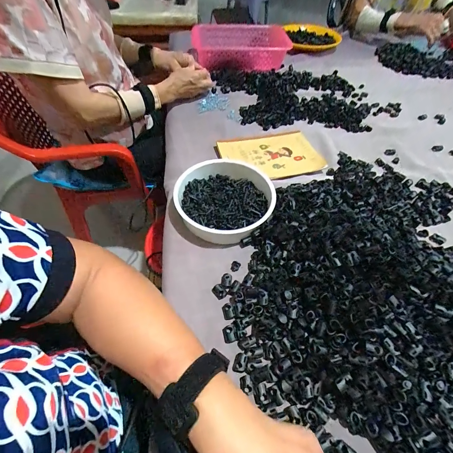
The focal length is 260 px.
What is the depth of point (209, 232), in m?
0.404
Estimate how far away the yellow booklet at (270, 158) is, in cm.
55.7
